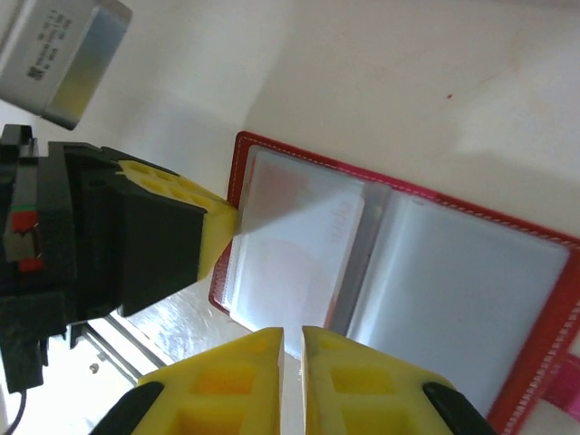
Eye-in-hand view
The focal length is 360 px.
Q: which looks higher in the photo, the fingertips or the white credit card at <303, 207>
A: the white credit card at <303, 207>
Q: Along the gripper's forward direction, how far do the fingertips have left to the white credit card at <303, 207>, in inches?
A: 3.0
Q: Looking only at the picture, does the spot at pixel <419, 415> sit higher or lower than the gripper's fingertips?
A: lower
